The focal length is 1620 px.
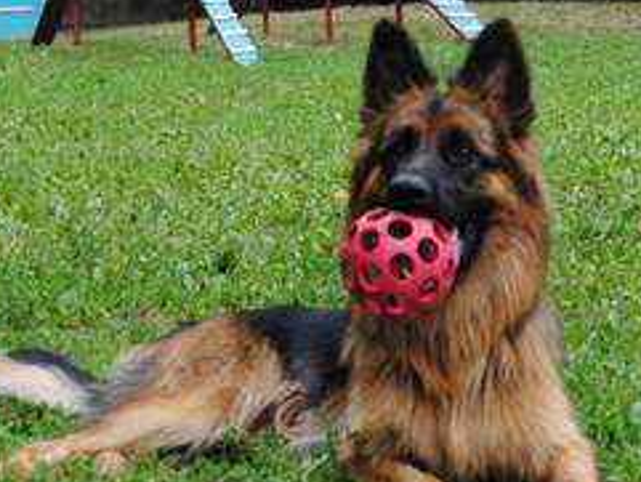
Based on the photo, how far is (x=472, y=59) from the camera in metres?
4.58

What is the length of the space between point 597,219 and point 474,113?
3.89 meters

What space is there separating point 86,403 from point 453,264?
1.57 m

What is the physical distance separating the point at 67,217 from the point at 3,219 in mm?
355

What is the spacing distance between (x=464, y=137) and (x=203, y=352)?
47.5 inches

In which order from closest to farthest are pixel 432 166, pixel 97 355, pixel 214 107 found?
1. pixel 432 166
2. pixel 97 355
3. pixel 214 107

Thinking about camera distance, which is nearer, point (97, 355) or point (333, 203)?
point (97, 355)

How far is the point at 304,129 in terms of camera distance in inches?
502

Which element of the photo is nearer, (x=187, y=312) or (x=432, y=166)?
(x=432, y=166)

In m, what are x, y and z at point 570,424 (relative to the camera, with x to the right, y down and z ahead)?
(0.70, 0.51, 4.48)

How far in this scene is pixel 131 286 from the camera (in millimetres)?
7294

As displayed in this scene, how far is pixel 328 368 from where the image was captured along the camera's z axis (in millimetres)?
4929

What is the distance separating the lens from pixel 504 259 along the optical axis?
4433mm

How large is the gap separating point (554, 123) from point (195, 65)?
26.6 ft

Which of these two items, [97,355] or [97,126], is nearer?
[97,355]

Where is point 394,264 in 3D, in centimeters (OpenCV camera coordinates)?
(19, 6, 416)

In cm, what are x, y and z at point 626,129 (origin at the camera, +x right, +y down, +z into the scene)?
(218, -80, 1149)

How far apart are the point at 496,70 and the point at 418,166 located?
0.45 metres

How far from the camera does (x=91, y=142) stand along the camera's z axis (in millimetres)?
12594

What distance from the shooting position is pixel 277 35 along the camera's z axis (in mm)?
24562

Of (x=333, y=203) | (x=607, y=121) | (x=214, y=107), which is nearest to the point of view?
(x=333, y=203)

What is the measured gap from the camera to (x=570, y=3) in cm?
2802

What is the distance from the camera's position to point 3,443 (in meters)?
5.08
